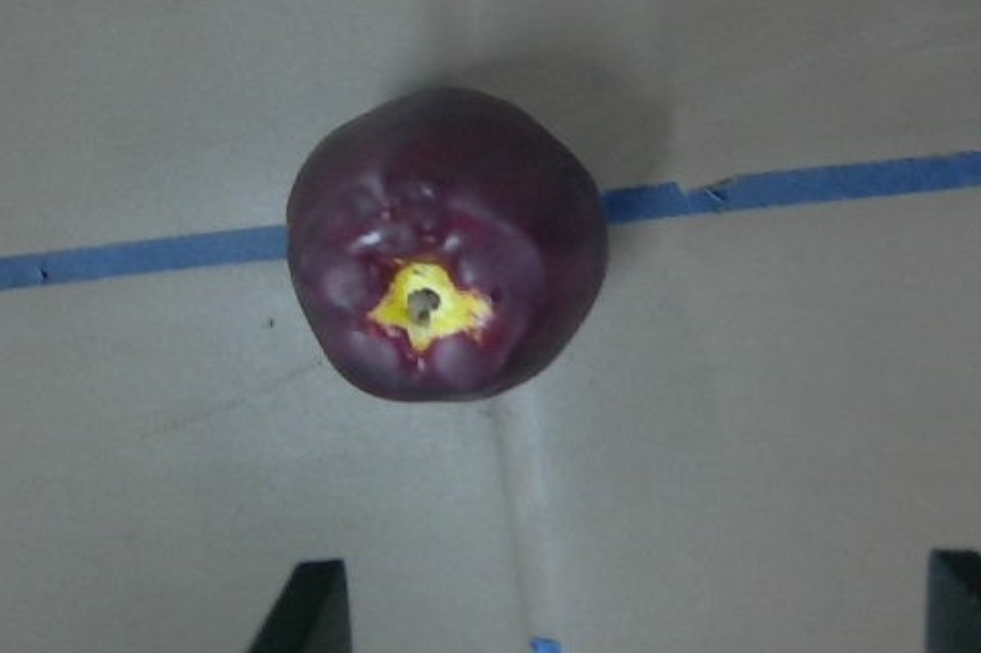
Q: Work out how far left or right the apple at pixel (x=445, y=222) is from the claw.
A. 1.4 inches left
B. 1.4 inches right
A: A
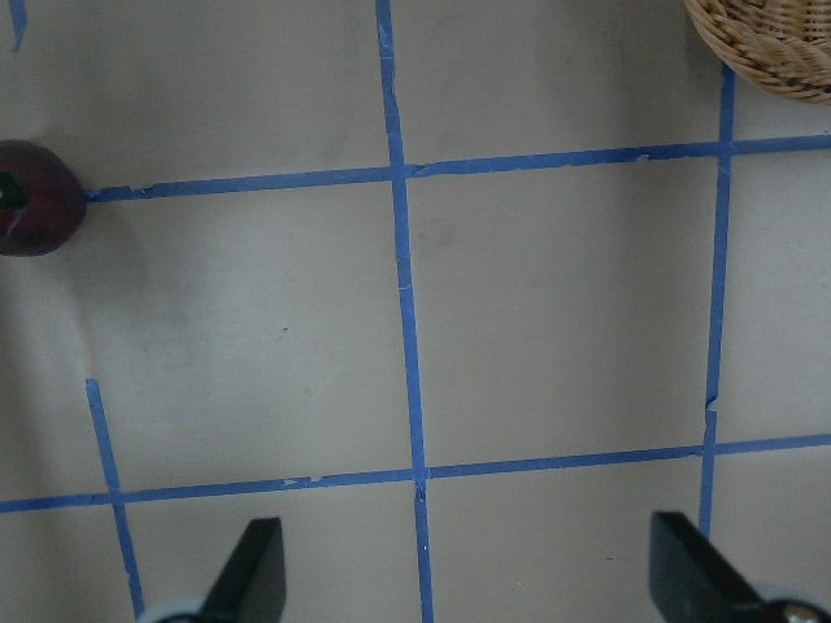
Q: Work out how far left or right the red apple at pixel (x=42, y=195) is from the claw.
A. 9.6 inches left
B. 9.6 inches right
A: A
